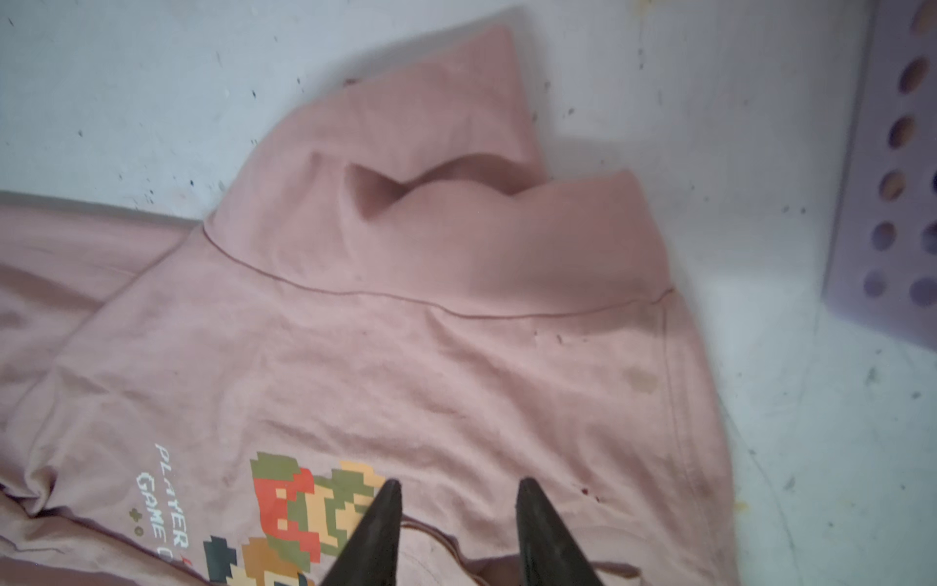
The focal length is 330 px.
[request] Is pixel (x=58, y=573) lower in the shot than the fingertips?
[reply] Yes.
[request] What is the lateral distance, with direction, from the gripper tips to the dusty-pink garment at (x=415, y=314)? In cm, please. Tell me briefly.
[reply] Estimate: 2cm to the left.
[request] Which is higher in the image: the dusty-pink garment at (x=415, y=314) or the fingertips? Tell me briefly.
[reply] The dusty-pink garment at (x=415, y=314) is higher in the image.
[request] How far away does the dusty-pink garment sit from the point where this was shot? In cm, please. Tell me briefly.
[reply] Close to 17cm.
